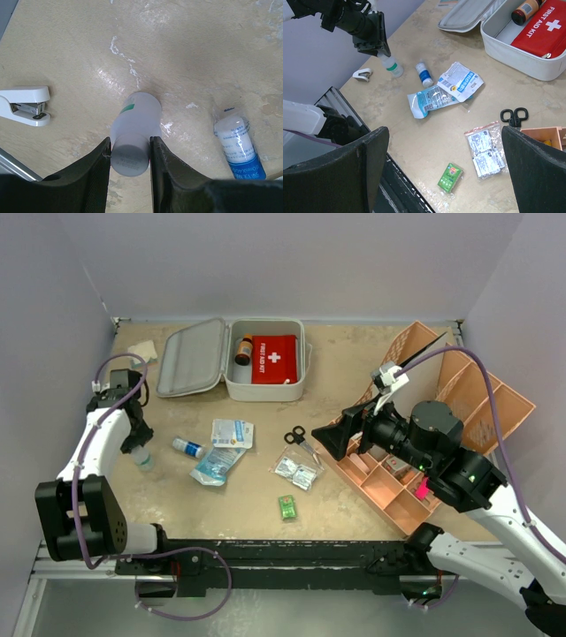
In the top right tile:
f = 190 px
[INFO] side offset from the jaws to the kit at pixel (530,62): right: 19.1 centimetres
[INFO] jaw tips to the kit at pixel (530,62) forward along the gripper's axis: 27.4 centimetres
